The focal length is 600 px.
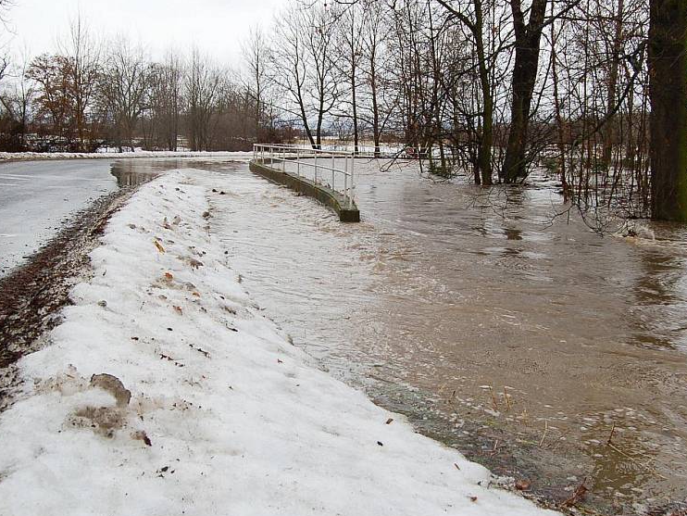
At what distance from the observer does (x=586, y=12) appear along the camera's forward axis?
7599mm

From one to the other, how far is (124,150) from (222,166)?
21175 millimetres

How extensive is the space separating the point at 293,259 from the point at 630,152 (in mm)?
8664

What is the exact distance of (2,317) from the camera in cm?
458

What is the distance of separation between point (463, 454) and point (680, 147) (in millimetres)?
9860

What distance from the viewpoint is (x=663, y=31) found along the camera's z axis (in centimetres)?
912

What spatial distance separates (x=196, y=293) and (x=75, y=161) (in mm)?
27090

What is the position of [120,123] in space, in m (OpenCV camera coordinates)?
(-18.44, -11.12, 49.51)

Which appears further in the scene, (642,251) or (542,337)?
(642,251)

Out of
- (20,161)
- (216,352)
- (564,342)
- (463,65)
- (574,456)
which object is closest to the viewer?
(574,456)

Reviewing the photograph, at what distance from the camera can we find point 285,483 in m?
2.51

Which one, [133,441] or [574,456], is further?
[574,456]

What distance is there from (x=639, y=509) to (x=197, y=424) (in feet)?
7.13

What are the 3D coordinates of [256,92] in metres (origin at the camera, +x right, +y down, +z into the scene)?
(-7.64, -14.63, 52.77)

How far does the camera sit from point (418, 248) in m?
9.35

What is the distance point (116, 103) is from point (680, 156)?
47.0 metres

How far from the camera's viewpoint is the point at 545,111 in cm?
1342

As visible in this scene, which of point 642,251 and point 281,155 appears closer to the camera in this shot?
point 642,251

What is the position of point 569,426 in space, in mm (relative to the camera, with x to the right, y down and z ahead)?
(1410, 1050, 3720)

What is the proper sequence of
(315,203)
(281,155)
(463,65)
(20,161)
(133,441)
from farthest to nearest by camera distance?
(20,161) > (281,155) > (315,203) > (463,65) > (133,441)

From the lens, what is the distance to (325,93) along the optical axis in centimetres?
4917

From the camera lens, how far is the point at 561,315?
19.5 feet

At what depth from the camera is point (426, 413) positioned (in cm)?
390
